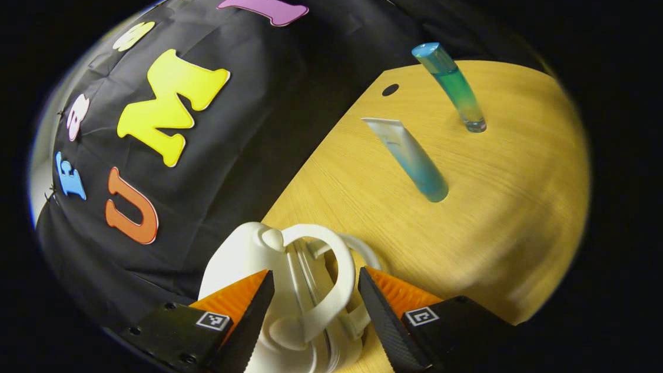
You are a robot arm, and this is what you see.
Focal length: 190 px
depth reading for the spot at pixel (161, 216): 41.5 cm
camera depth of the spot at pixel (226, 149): 41.8 cm
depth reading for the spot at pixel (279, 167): 48.8 cm
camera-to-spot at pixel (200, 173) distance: 41.8 cm
